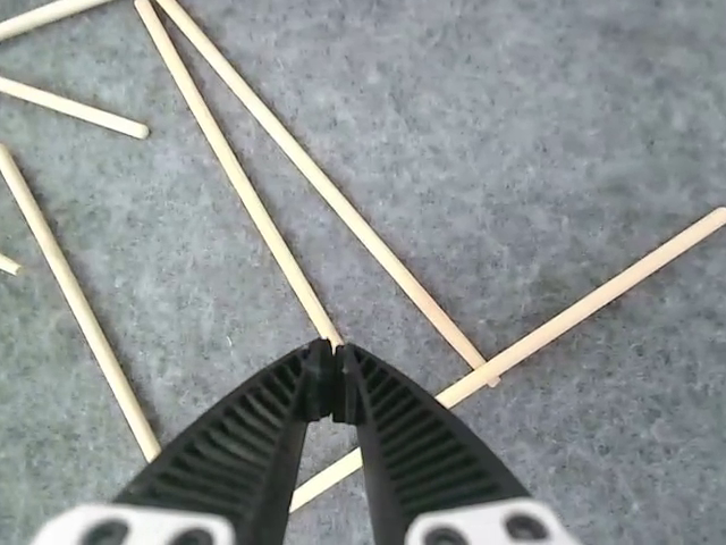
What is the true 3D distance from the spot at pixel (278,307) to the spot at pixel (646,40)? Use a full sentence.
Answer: The estimated distance from the spot at pixel (646,40) to the spot at pixel (278,307) is 0.159 meters.
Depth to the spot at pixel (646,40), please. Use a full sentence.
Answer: Relative to the camera, the spot at pixel (646,40) sits at a depth of 0.179 meters.
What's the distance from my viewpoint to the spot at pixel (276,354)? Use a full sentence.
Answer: Seen from the camera, the spot at pixel (276,354) lies at a depth of 0.182 meters.
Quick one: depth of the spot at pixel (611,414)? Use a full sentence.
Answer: The camera sees the spot at pixel (611,414) at a depth of 0.169 meters.
